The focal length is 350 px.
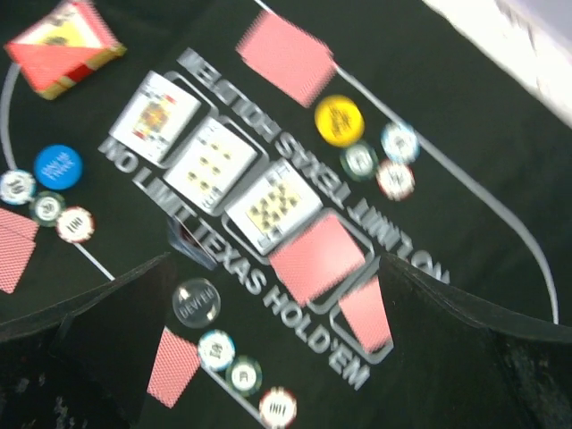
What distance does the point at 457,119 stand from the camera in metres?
0.39

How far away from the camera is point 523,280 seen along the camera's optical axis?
38.0cm

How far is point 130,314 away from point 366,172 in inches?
12.58

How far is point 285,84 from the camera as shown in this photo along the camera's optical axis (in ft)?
1.30

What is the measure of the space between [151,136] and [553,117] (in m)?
0.46

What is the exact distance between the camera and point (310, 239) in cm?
38.4

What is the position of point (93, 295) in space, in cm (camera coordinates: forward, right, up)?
(10.1, -5.7, -2.3)

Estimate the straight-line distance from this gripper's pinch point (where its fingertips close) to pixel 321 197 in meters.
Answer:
0.24

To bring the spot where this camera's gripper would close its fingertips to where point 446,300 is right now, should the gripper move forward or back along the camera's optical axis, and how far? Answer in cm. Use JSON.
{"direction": "back", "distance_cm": 5.7}

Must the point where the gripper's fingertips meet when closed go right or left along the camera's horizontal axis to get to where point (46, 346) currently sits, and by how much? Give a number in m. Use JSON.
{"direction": "left", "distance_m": 0.044}

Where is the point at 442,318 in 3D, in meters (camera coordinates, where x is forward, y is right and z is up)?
(0.087, 0.039, -0.026)

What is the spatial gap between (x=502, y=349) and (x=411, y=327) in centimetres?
4.8

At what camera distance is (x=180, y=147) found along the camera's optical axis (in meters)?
0.39

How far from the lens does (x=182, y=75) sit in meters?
0.40

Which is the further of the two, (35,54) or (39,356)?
(35,54)

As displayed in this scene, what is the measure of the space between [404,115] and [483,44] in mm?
127

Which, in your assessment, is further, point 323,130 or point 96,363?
point 323,130

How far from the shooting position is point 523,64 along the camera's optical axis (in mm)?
396

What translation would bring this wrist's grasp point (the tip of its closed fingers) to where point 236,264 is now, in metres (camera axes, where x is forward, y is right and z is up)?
(0.234, -0.051, -0.032)

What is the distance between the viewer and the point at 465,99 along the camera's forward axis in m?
0.39

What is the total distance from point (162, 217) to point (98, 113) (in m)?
0.14

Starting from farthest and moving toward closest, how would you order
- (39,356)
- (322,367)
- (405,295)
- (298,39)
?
1. (298,39)
2. (322,367)
3. (405,295)
4. (39,356)

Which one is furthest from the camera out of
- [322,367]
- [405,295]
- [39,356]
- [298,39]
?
[298,39]

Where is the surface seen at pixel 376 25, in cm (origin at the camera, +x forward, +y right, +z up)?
(40.0, 10.1, 22.1)

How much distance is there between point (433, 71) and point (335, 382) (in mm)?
363

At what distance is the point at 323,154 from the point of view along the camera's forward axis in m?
0.39

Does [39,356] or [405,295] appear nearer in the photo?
[39,356]
